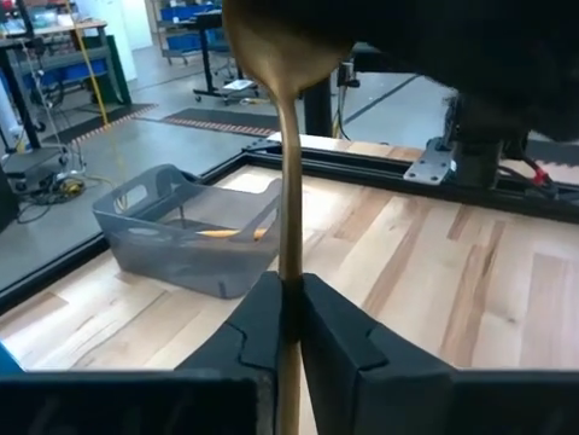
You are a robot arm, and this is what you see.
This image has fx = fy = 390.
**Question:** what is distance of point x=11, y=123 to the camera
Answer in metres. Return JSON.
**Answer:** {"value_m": 3.044}

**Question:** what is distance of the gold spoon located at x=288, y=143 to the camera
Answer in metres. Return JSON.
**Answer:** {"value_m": 0.107}

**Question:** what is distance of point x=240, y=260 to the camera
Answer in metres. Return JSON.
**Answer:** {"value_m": 0.392}

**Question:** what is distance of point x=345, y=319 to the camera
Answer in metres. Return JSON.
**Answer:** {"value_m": 0.077}

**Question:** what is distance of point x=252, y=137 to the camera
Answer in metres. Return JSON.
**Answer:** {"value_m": 3.504}

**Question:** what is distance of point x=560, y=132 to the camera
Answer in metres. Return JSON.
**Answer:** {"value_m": 0.100}

